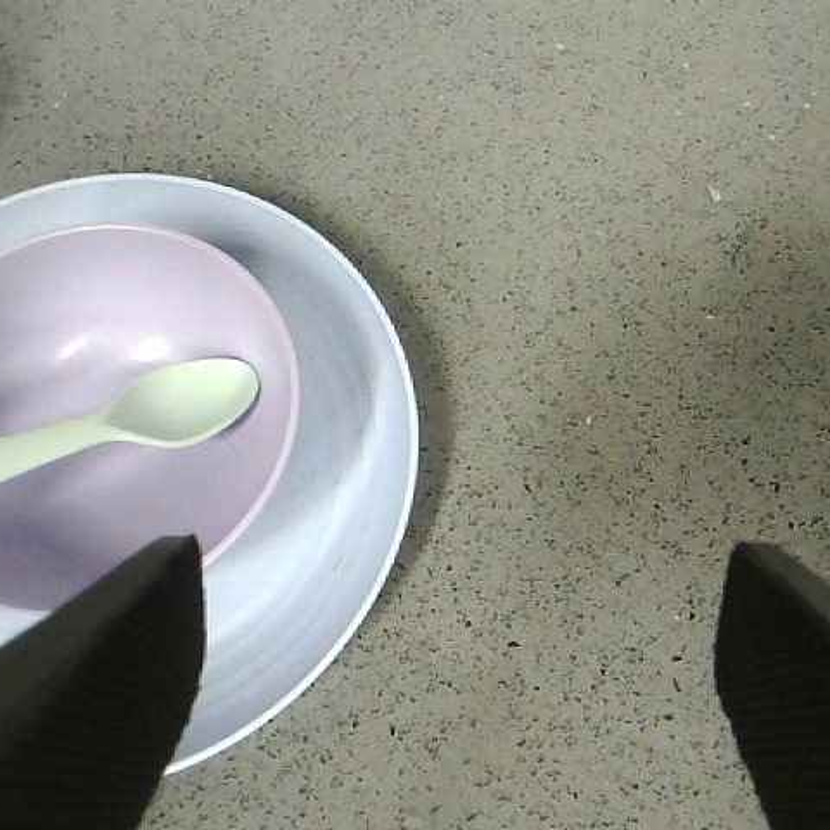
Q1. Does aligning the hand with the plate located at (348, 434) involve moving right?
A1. nope

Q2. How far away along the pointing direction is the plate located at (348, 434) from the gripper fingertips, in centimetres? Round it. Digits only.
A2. 20

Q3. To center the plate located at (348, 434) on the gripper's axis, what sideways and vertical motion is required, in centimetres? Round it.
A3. 5 to the left, then 7 down

